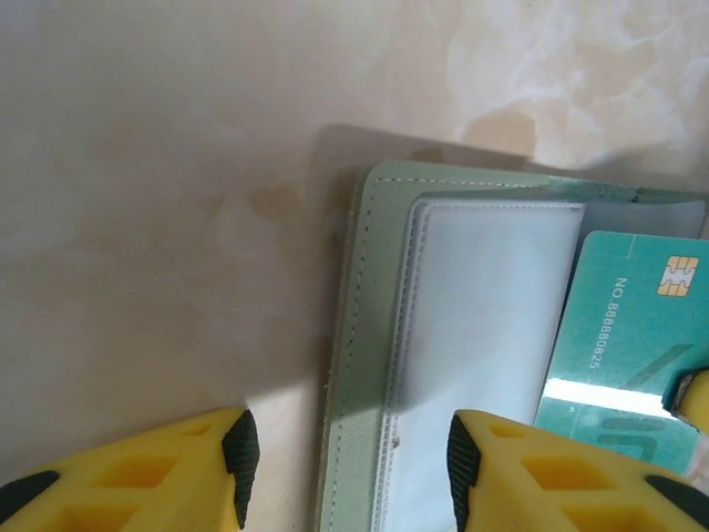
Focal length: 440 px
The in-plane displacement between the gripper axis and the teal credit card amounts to 0.081 m to the right and 0.002 m up.
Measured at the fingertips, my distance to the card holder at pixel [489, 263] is 0.049 m.
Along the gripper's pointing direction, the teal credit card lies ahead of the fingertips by 0.034 m.
